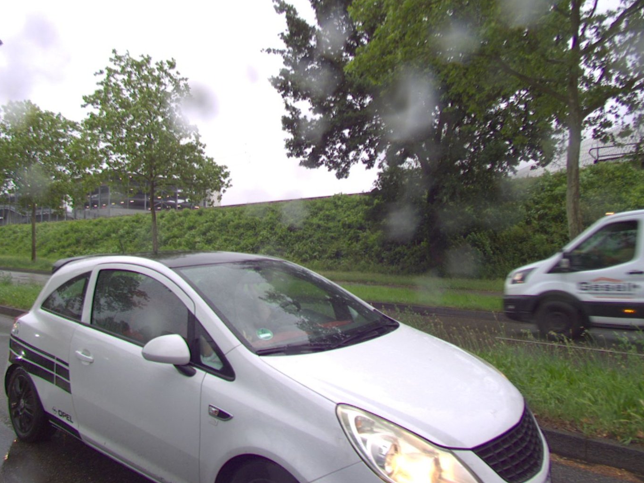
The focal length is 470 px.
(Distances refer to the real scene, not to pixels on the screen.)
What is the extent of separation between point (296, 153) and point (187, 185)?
6.06 meters

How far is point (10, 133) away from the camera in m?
30.2

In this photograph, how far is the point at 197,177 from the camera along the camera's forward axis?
21.5 m

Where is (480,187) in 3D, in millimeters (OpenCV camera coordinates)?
(6828, -2301, 21164)

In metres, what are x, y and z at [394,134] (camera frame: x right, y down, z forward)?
(3.09, -4.48, 20.55)

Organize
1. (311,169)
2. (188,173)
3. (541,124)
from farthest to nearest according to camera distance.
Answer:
1. (311,169)
2. (188,173)
3. (541,124)

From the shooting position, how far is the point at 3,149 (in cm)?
2992

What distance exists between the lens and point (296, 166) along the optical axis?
25.2 m

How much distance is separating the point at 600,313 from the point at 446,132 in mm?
14387

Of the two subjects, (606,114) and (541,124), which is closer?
(606,114)

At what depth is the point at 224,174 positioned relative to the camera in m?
23.9

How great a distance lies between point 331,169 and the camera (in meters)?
26.7

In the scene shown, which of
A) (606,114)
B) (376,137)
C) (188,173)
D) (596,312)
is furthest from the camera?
(188,173)

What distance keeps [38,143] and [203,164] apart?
624 inches

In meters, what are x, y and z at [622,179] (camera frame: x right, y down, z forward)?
(15.87, -3.19, 26.61)

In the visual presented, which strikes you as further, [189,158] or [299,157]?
[299,157]

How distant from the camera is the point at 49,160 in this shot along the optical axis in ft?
99.4

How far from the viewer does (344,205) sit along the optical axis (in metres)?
37.2

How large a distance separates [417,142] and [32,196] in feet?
87.8

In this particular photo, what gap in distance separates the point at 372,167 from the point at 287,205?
20486mm

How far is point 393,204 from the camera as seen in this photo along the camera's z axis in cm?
2467

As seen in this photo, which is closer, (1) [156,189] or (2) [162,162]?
(2) [162,162]

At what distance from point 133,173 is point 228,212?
22.6 metres
